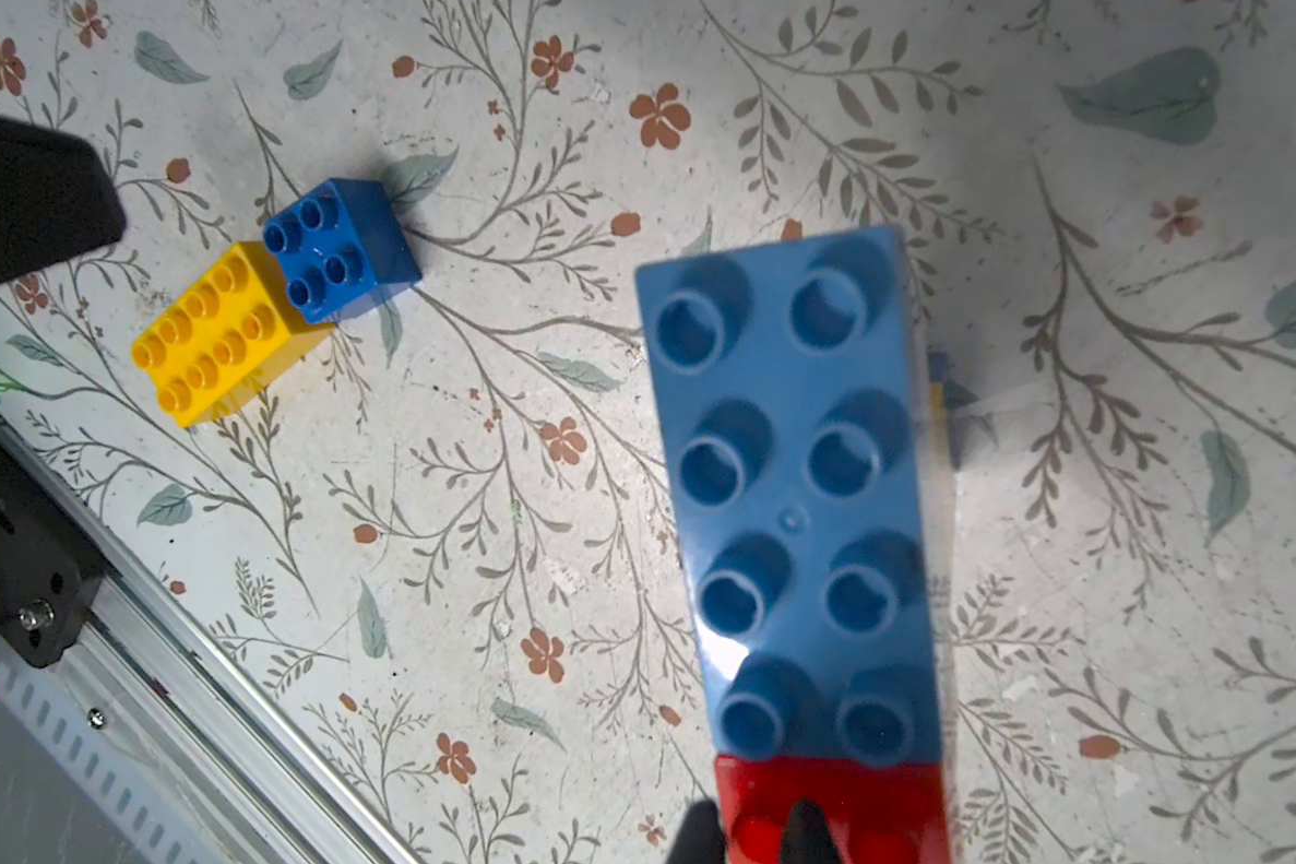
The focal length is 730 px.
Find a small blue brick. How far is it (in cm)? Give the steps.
Pixel: (334, 238)
Edges: (284, 273), (397, 223)
Size in pixels = sqrt((397 - 284)**2 + (273 - 223)**2) = 124 px
Actual size ~ 3.6 cm
Depth = focal length * actual size / size in pixels = 730 * 3.6 / 124 = 21.2 cm
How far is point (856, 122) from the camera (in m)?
0.189
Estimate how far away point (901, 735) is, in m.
0.091
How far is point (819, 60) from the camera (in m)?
0.188
